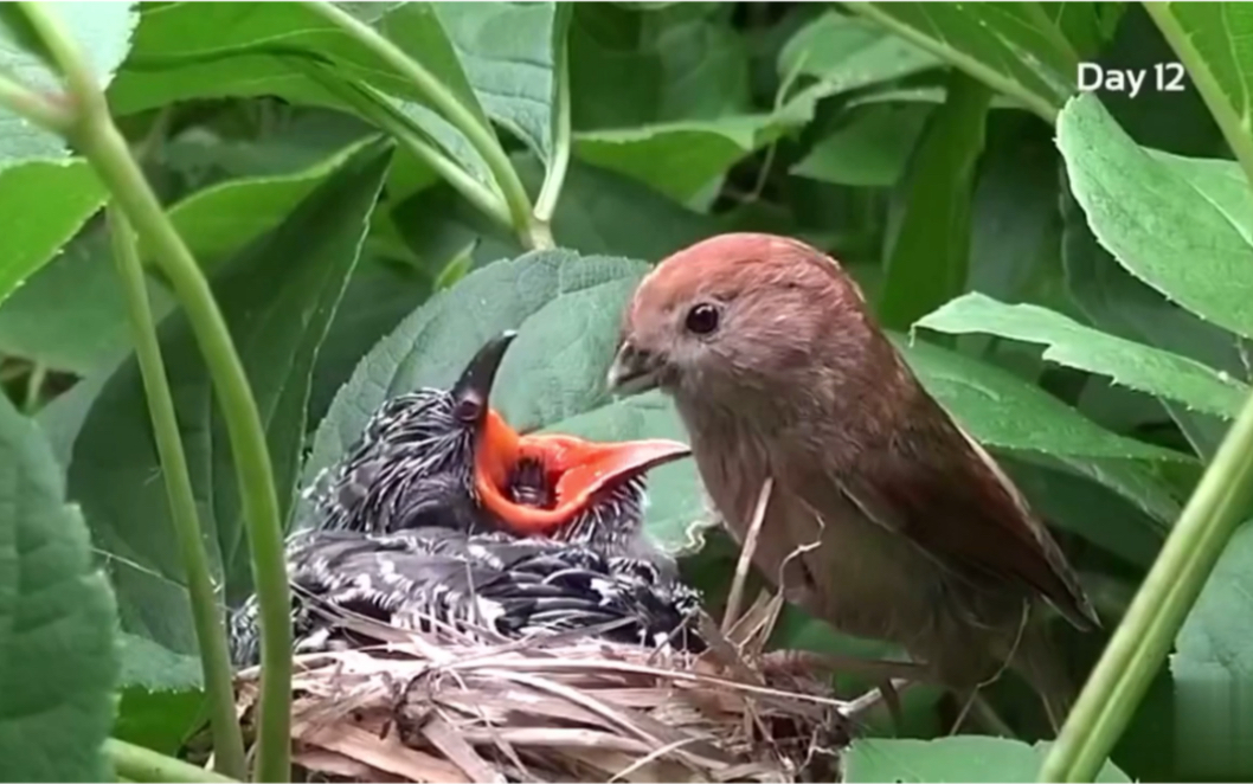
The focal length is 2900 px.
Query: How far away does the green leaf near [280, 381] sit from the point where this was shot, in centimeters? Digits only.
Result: 51.5
